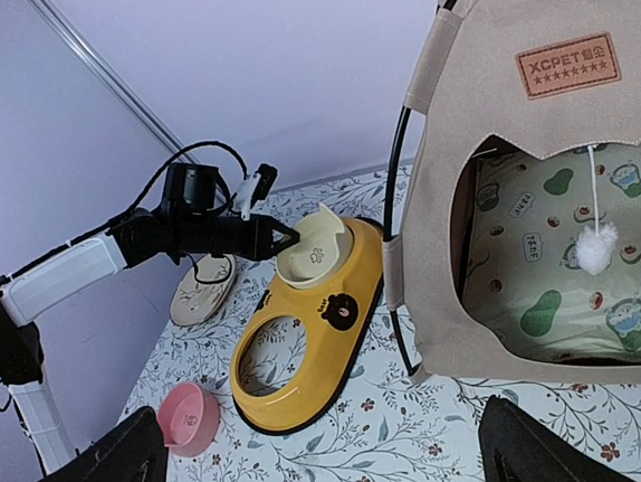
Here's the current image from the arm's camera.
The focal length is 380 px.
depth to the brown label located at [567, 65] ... 18 centimetres
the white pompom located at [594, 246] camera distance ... 25 centimetres
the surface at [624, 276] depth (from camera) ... 31 centimetres
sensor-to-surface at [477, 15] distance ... 20 centimetres
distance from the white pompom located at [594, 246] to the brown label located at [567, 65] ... 15 centimetres
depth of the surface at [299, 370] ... 46 centimetres
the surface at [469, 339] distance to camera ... 33 centimetres
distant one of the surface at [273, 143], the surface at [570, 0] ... the surface at [273, 143]
